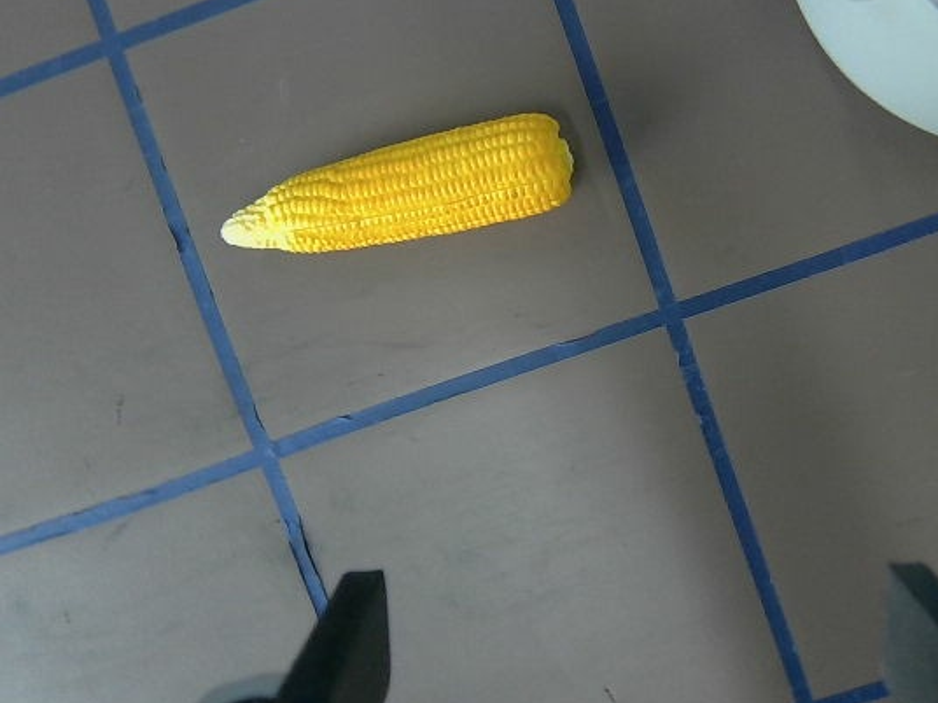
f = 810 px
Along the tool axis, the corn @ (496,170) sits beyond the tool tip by 24.5 cm.
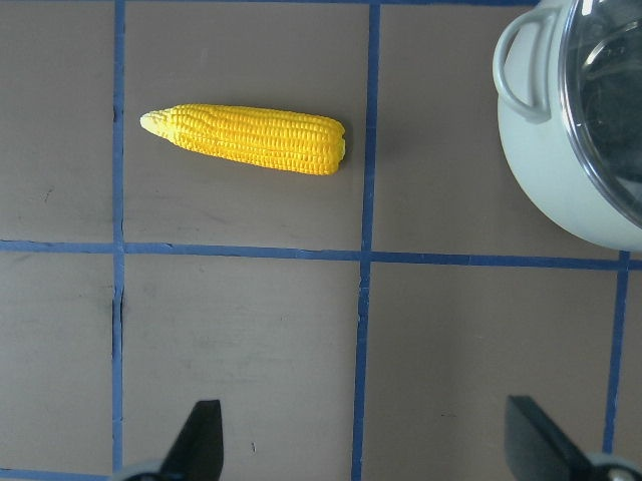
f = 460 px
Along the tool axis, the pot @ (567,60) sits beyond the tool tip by 14.7 cm.
